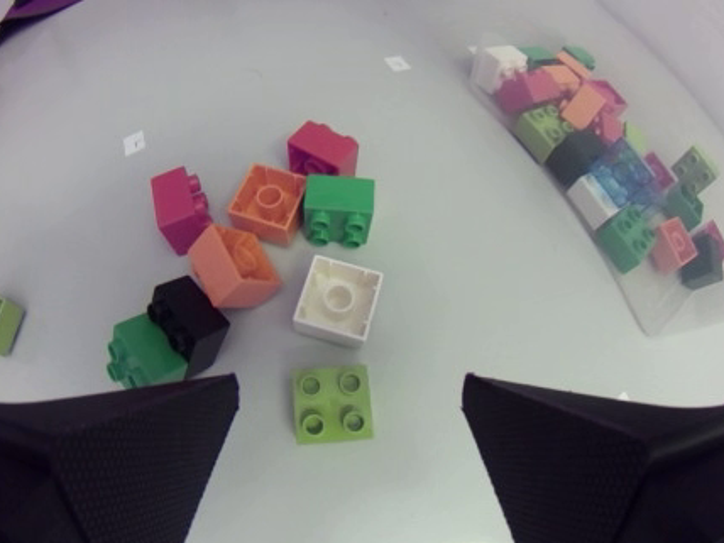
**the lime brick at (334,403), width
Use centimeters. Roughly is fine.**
3 centimeters

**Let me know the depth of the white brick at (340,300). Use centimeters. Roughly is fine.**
17 centimeters

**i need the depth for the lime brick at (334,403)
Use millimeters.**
150 millimeters

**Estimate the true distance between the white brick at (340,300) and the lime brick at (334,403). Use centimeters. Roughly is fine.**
5 centimeters

